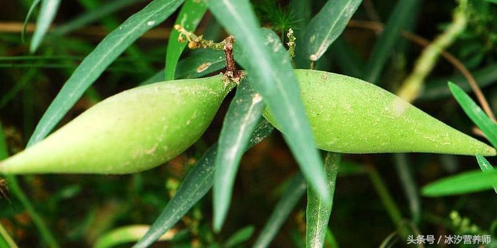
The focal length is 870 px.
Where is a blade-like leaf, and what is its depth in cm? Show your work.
Position in the image: (234, 145)
Edges: (214, 230), (246, 78)
Size in the image = √((246 - 214)² + (230 - 78)²) = 155 px
Actual size ≈ 3.3 cm
Depth = focal length · actual size / size in the image = 870 · 3.3 / 155 = 18.5 cm
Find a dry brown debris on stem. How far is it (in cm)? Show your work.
Position in the image: (214, 45)
Edges: (175, 24), (242, 73)
Size in the image = √((242 - 175)² + (73 - 24)²) = 83 px
Actual size ≈ 2.0 cm
Depth = focal length · actual size / size in the image = 870 · 2.0 / 83 = 21.0 cm
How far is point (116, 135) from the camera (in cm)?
18.5
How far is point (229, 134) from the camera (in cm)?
18.7
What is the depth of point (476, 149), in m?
0.206
